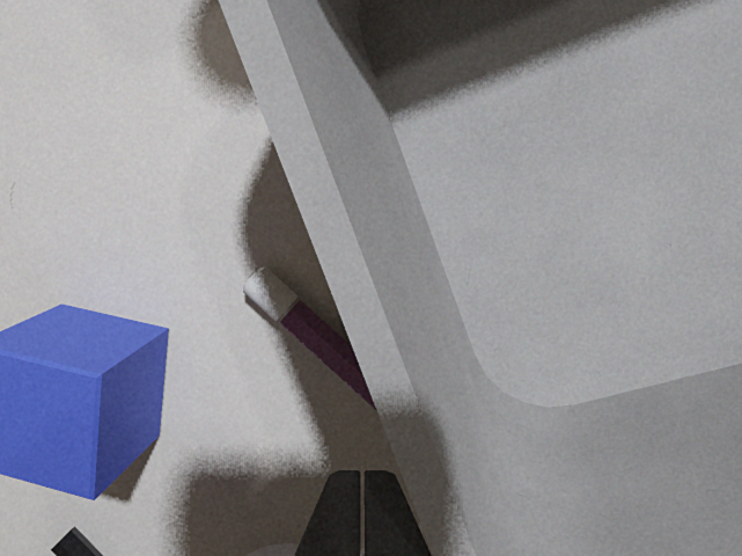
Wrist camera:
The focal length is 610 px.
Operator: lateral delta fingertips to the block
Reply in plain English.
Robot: 76 mm to the left to line up with the block.
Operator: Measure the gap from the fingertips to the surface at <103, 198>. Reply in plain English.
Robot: That's about 119 mm.
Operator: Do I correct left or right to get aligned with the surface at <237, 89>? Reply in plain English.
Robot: That's left.
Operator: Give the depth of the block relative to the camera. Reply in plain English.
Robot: The camera is 158 mm from the block.
